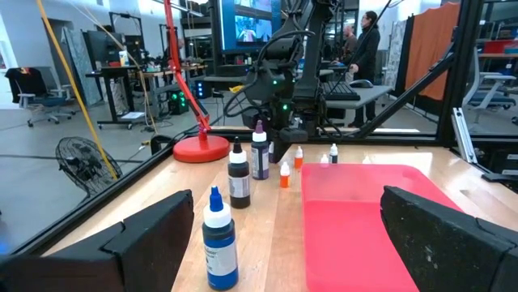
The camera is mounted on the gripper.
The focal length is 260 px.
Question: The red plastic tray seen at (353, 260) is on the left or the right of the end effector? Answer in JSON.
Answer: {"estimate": "right"}

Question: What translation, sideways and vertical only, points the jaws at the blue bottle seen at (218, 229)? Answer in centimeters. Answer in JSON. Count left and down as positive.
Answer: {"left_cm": 5.4, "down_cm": 11.3}

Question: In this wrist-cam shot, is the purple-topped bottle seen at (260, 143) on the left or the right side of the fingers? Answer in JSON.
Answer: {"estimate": "left"}

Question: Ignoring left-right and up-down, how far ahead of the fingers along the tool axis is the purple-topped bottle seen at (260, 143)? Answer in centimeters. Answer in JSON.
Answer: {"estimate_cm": 39.1}

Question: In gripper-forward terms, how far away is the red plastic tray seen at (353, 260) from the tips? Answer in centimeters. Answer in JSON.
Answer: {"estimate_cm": 16.7}

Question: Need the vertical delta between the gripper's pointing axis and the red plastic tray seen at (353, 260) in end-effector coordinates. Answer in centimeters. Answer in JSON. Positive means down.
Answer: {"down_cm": 19.1}

